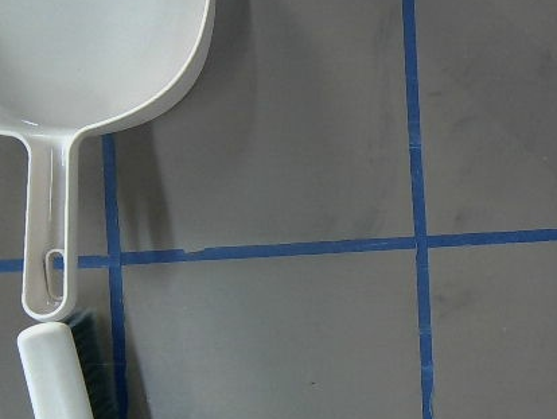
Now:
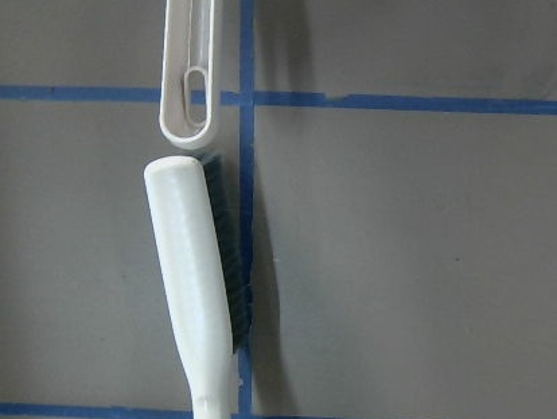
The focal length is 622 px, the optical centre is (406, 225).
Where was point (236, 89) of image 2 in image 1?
[104, 253]
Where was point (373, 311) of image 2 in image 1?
out of view
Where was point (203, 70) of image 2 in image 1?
[62, 251]
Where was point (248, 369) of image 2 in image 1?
out of view
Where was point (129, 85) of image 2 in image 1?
[6, 258]
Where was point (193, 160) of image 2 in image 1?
[60, 325]
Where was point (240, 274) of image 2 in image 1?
[116, 418]
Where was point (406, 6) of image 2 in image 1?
[248, 171]
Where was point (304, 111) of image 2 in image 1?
[166, 266]
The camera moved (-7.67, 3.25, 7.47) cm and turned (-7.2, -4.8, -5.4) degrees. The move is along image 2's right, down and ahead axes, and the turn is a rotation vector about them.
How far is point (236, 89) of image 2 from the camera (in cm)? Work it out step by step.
Same point in image 1: (104, 253)
Lens distortion: small
Without the rotation = (104, 253) rotated by (7.2, 4.8, 5.4) degrees = (167, 150)
Disparity in x = 167 - 236 = -69 px
Pixels from centre = 167 - 406 = -239 px
Depth = (focal length · move right - pixels from centre · move ahead) / disparity = (622 · (-7.67) - (-239) · 7.47) / (-69) = (-4770.74 - (-1785.33)) / (-69) = -2985.41 / (-69) = 43.3 cm
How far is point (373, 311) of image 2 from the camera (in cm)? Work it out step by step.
Same point in image 1: out of view, so can't triangulate
Estimated depth ≈ 45.0 cm
